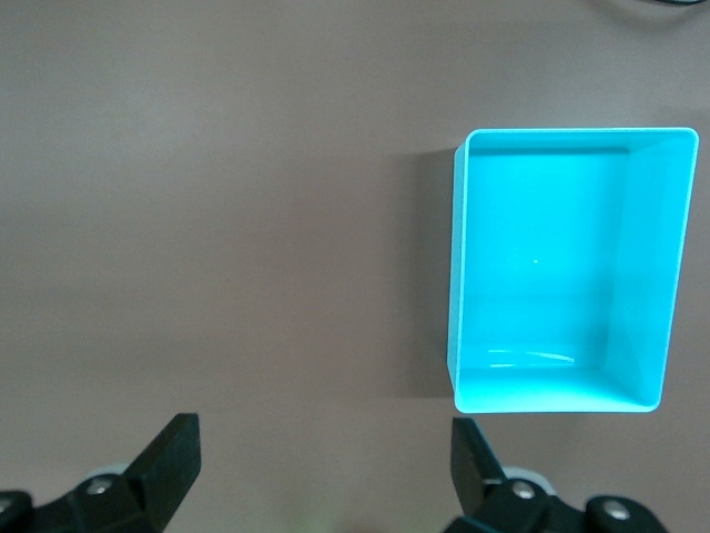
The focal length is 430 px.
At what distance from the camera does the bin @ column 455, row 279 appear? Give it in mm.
That's 528 millimeters.

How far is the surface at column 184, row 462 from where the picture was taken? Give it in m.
Around 0.138 meters.

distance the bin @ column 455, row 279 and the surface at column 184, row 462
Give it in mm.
Looks like 431 millimeters.

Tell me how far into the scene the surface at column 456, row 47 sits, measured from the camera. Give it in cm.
Close to 51.6 centimeters.

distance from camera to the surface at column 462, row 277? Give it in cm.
Close to 47.8 centimeters.

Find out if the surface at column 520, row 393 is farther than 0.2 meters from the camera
yes

